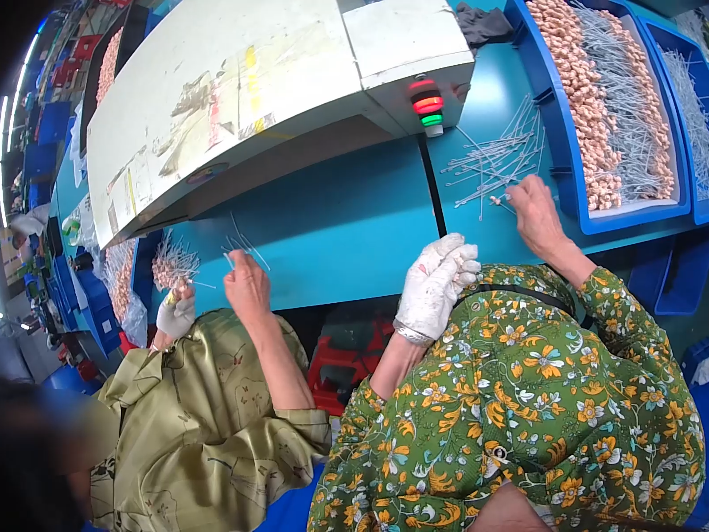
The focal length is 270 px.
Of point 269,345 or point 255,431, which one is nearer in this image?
point 255,431

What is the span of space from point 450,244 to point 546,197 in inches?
6.58

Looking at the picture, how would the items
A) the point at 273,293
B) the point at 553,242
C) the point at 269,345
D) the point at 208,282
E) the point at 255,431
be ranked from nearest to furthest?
the point at 553,242 → the point at 255,431 → the point at 269,345 → the point at 273,293 → the point at 208,282

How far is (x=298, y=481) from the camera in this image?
31.1 cm

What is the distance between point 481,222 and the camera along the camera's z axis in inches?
17.00

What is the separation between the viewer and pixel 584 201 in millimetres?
277

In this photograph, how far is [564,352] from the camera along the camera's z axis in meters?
0.175

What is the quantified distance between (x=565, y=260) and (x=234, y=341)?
1.918ft

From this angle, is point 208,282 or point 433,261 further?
point 208,282

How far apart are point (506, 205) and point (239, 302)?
0.479m

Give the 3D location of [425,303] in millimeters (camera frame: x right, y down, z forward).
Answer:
(79, 42, 296)

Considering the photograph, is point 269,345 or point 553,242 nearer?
point 553,242

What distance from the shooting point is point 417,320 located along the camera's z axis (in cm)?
29.6

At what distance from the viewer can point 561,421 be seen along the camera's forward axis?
0.132m

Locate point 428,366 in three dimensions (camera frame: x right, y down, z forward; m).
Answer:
(0.072, 0.100, 0.253)

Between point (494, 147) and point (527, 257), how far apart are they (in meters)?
0.204

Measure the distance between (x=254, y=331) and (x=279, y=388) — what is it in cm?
9.8

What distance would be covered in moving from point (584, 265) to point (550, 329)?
0.156 meters

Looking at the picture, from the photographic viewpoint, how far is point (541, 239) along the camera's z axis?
0.308 m

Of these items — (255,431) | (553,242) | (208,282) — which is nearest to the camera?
(553,242)

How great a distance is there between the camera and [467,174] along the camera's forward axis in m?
0.414

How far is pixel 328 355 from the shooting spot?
135.1cm

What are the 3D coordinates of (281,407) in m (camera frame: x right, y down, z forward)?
(-0.119, 0.217, 0.374)
